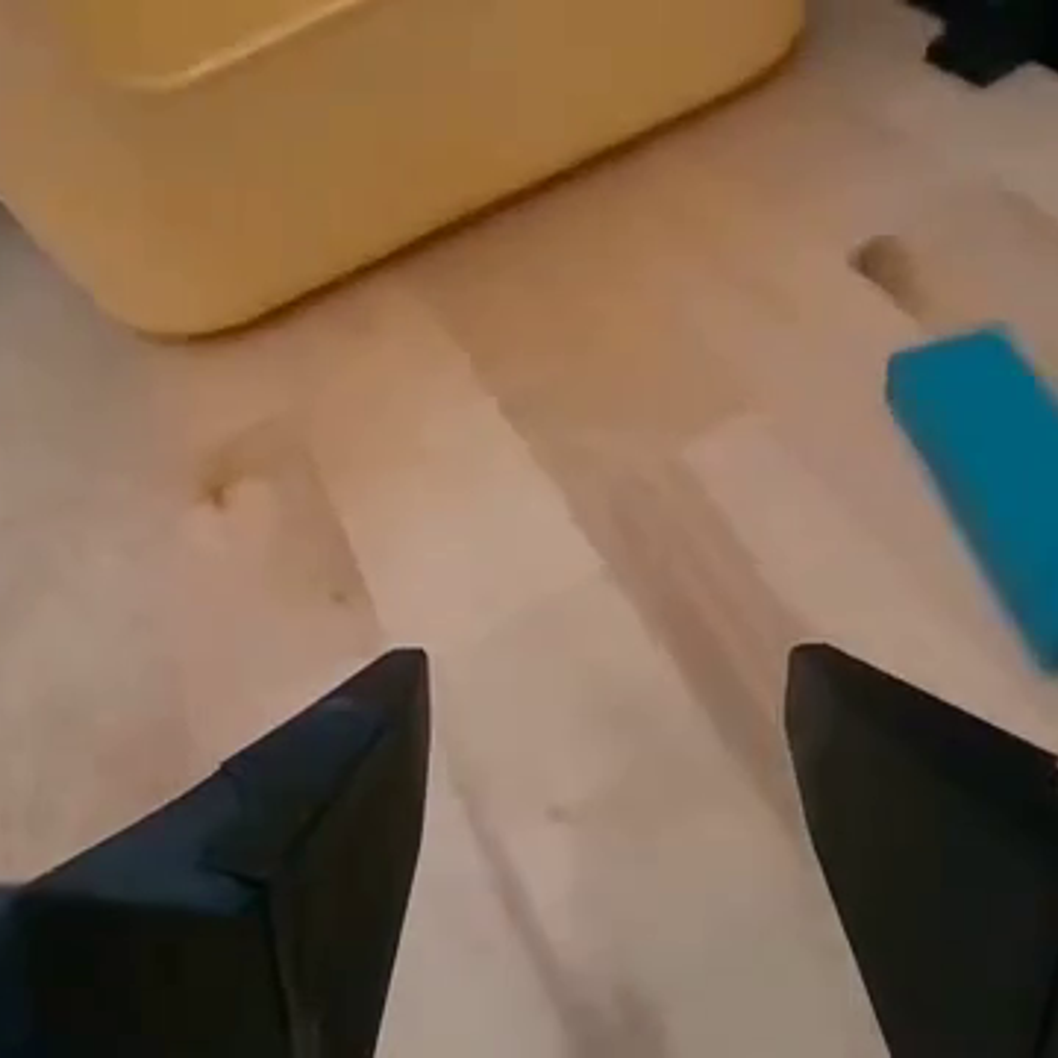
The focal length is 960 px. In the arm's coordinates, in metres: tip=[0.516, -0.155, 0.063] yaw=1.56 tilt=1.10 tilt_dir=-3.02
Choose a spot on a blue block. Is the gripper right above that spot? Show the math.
Blue block: pixel (1035, 530)
Spot straight below the gripper: (680, 901)
Error right in the image ≈ 0.068 m
Error up in the image ≈ 0.052 m
Image right, in the arm's axes = (cos(yaw), sin(yaw)) = (cos(1.56), sin(1.56)) = (0.011, 1.000)
Image up, in the arm's axes = (-sin(yaw), cos(yaw)) = (-1.000, 0.011)
Move = error right × image right + error up × image up = 0.068 × (0.011, 1.000) + 0.052 × (-1.000, 0.011) = (-0.051, 0.069) m
Target = tip + move = (0.516, -0.155) + (-0.051, 0.069) = (0.465, -0.086) m
Length of the move = √((-0.051)² + 0.069²) = 0.086 m
Lined up (within 0.02 m)? 0.086 ≥ 0.02, so no
